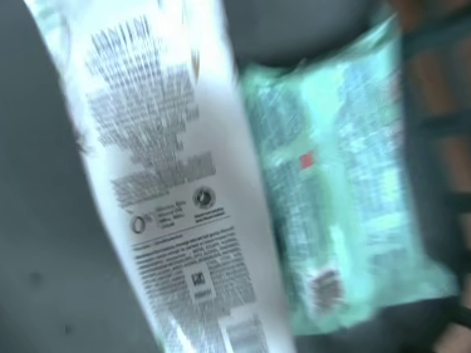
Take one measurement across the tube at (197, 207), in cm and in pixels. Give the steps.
Physical size ≈ 5.8 cm
Opposite edges: (111, 238), (261, 185)
Apparent size = √((261 - 111)² + (238 - 185)²) = 159 px
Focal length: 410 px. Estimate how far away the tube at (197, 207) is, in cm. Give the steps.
Distance from the camera = focal length · physical size / apparent size = 410 · 5.8 / 159 = 15.0 cm
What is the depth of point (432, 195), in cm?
18.0
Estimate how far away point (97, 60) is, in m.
0.14
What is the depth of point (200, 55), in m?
0.14
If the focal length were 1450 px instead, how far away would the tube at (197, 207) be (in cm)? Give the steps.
Distance from the camera = focal length · physical size / apparent size = 1450 · 5.8 / 159 = 52.9 cm
